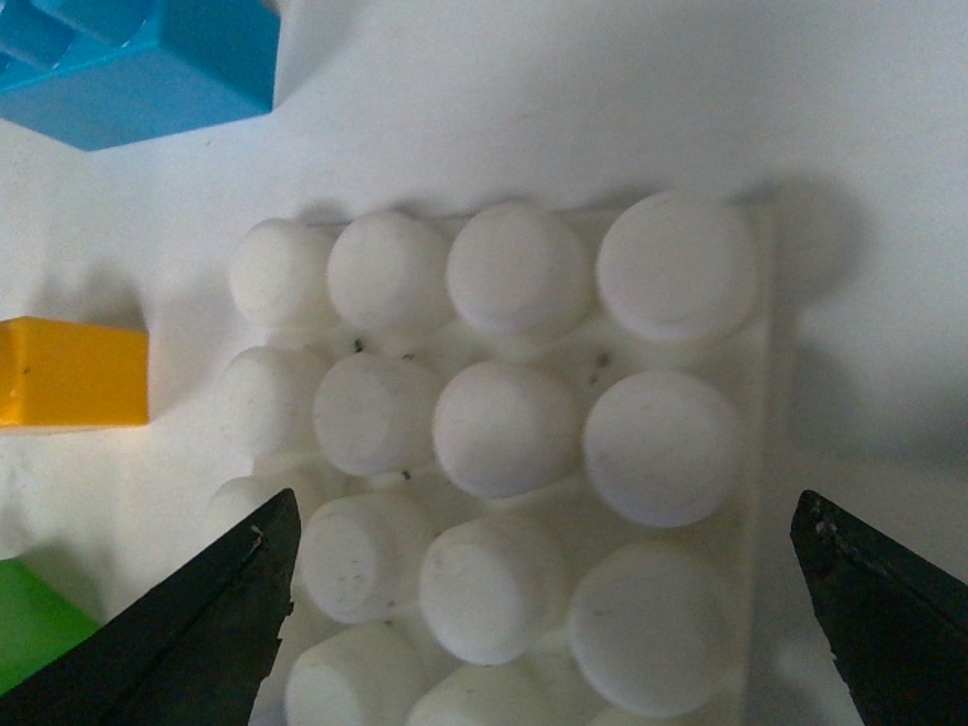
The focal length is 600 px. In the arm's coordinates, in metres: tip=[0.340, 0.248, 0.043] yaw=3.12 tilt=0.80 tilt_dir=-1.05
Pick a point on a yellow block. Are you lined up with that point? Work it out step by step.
Yellow block: pixel (68, 374)
Spot straight below the gripper: (567, 499)
Error right in the picture ≈ -0.156 m
Error up in the picture ≈ 0.030 m
Picture right, in the arm's axes = (cos(yaw), sin(yaw)) = (cos(3.12), sin(3.12)) = (-1.000, 0.022)
Picture up, in the arm's axes = (-sin(yaw), cos(yaw)) = (-0.022, -1.000)
Move = error right × picture right + error up × picture up = -0.156 × (-1.000, 0.022) + 0.030 × (-0.022, -1.000) = (0.155, -0.033) m
New position = tip + move = (0.340, 0.248) + (0.155, -0.033) = (0.495, 0.215) m
Distance to move = √(0.155² + (-0.033)²) = 0.158 m
Lined up (within 0.02 m)? 0.158 ≥ 0.02, so no
